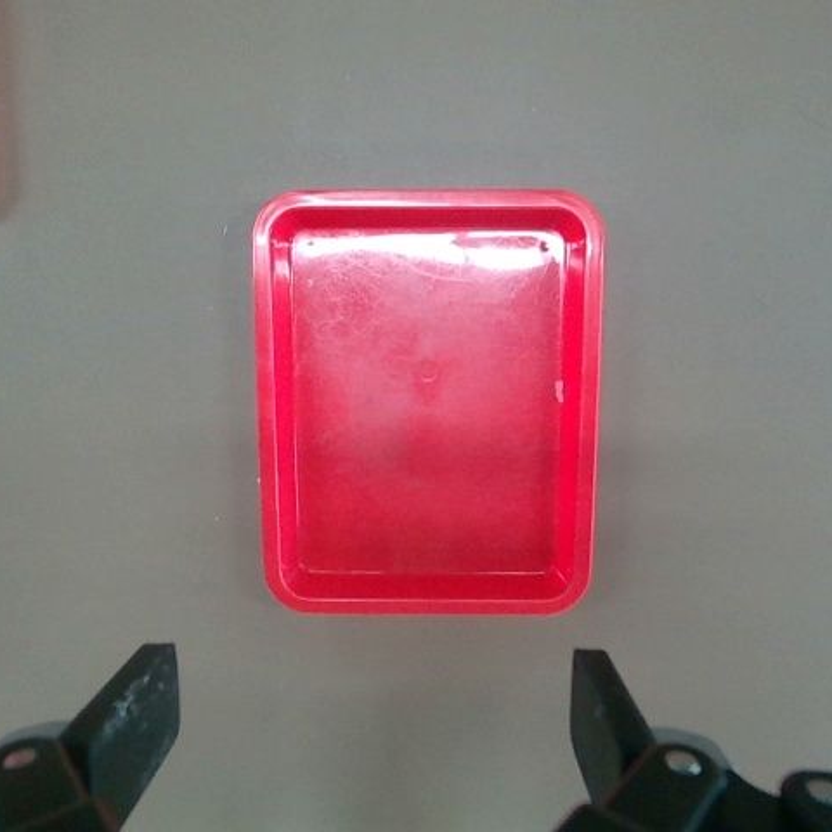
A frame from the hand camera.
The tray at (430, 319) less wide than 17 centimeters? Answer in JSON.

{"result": false}

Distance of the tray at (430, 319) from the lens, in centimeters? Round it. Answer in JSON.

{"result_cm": 54}

